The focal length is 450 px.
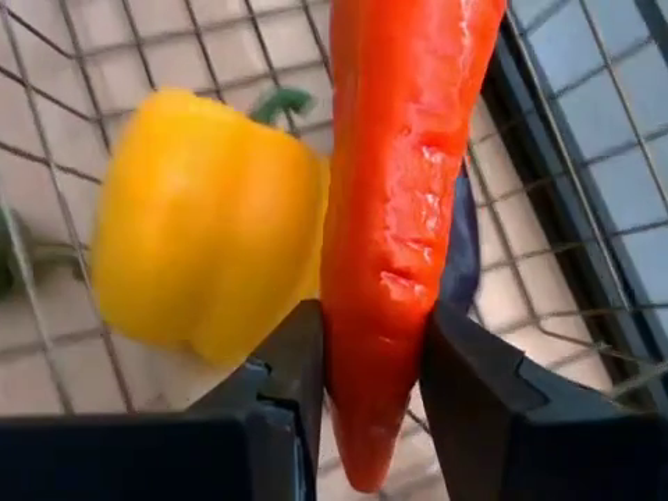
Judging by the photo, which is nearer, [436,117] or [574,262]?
[436,117]

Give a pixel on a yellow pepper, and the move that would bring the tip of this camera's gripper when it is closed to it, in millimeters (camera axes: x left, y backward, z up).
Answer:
(206, 223), offset (40, -5, 26)

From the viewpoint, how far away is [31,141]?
17.7 cm

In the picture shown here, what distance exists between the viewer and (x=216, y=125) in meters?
0.12

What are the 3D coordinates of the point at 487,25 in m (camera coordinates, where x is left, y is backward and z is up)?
(-0.031, -0.092, 0.045)

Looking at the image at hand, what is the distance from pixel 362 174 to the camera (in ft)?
0.29

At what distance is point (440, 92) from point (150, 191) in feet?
0.23

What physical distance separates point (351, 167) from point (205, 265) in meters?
0.05

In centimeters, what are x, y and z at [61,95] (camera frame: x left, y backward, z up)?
(11.2, -18.2, 6.4)

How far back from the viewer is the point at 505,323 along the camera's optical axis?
0.21 m

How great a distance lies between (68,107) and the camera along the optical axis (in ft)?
0.59

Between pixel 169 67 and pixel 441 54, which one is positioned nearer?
pixel 441 54

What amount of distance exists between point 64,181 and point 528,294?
0.21 metres

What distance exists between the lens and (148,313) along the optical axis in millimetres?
117

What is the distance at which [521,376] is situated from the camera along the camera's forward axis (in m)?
0.07

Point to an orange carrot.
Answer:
(400, 167)

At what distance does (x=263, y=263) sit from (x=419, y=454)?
0.399 feet

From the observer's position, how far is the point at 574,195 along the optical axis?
0.21 meters

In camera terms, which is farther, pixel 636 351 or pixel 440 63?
pixel 636 351
